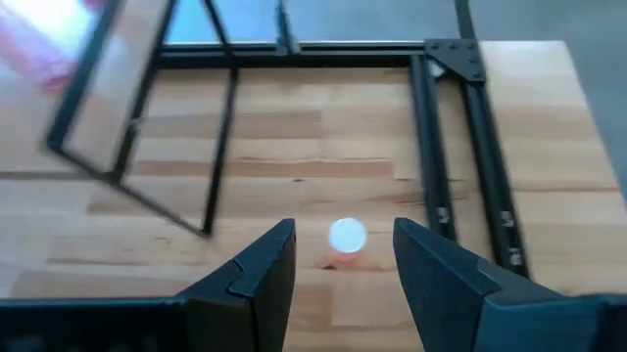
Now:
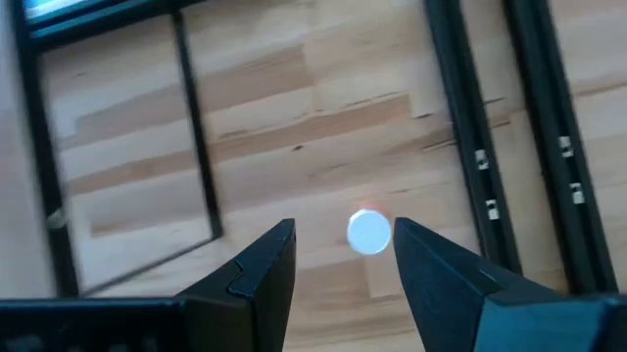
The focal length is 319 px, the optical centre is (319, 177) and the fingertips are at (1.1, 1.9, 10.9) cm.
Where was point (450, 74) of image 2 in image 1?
[426, 152]
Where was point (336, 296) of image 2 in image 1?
[302, 316]
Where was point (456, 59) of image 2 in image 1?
[431, 143]
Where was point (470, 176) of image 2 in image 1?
[433, 226]
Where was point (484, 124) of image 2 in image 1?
[447, 191]
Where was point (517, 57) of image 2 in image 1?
[475, 154]
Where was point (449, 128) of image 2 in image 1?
[420, 192]
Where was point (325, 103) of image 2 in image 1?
[328, 153]
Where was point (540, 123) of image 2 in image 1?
[488, 200]
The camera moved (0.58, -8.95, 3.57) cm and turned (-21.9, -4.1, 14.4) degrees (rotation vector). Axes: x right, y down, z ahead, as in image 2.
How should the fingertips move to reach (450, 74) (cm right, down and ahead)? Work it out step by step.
Same point in image 1: (426, 152)
Lens distortion: small
Without the rotation = (426, 152) rotated by (21.9, 4.1, -14.4) degrees = (440, -18)
Shift in y = -18 - 74 = -92 px
Pixels from centre = -18 - 177 = -195 px
Depth = (focal length * move down - pixels from centre * move ahead) / shift = (319 * (-8.95) - (-195) * 3.57) / (-92) = (-2855.05 - (-696.15)) / (-92) = -2158.9 / (-92) = 23.5 cm
Right of the camera = (x - centre x) * depth / focal length = (450 - 319) * 23.5 / 319 = 9.7 cm
Down from the camera = (y - centre y) * depth / focal length = (74 - 177) * 23.5 / 319 = -7.6 cm
Offset = (right, down, depth) - fingertips = (9.7, -7.6, 23.5) - (1.1, 1.9, 10.9) = (8.6, -9.5, 12.6) cm
Between the fingers? no
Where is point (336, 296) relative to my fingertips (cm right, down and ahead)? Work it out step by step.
Same point in image 1: (302, 316)
Lens distortion: small
Without the rotation = (302, 316) rotated by (21.9, 4.1, -14.4) degrees = (343, 185)
Shift in y = 185 - 296 = -111 px
Pixels from centre = 185 - 177 = 8 px
Depth = (focal length * move down - pixels from centre * move ahead) / shift = (319 * (-8.95) - 8 * 3.57) / (-111) = (-2855.05 - 28.56) / (-111) = -2883.61 / (-111) = 26.0 cm
Right of the camera = (x - centre x) * depth / focal length = (336 - 319) * 26.0 / 319 = 1.4 cm
Down from the camera = (y - centre y) * depth / focal length = (296 - 177) * 26.0 / 319 = 9.7 cm
Offset = (right, down, depth) - fingertips = (1.4, 9.7, 26.0) - (1.1, 1.9, 10.9) = (0.3, 7.8, 15.1) cm
Between the fingers? no
